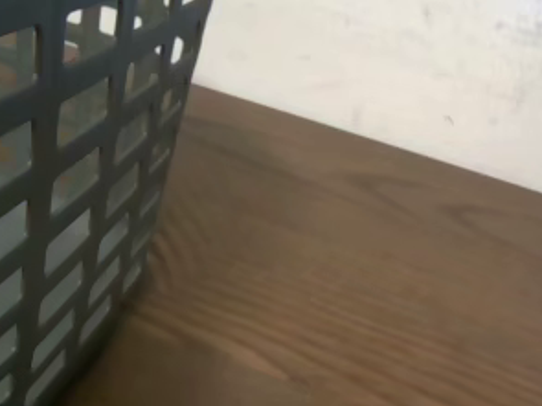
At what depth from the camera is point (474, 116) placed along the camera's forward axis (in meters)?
0.576

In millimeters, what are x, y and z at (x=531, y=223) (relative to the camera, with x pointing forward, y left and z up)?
(527, -239, -18)

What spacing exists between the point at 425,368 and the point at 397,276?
0.282 ft

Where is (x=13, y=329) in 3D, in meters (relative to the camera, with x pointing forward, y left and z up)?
(0.203, 0.085, -0.042)

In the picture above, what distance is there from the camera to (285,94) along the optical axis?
621 mm

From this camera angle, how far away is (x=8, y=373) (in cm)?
20.1

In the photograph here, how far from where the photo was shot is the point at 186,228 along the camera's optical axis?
42.1 cm

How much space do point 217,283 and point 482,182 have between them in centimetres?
32.3

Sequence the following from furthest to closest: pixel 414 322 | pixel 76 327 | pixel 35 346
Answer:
pixel 414 322 → pixel 76 327 → pixel 35 346

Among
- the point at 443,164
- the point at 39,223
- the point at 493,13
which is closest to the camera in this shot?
the point at 39,223

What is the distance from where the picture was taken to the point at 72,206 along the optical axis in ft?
0.632

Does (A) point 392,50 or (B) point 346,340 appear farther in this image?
(A) point 392,50

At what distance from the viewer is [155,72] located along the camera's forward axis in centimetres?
22.2

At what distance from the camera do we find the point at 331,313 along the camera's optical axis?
0.373 m

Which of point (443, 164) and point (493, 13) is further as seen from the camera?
point (443, 164)

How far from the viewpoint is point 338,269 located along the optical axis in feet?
1.360

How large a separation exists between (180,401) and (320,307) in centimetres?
11.5

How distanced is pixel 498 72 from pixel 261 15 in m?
0.234

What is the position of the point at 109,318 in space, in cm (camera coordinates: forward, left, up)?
(30.0, 7.9, -5.8)

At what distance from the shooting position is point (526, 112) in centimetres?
56.0

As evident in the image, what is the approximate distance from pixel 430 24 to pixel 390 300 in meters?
0.286

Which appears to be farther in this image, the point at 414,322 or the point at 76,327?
the point at 414,322

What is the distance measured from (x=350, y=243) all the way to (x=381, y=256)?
0.083 feet
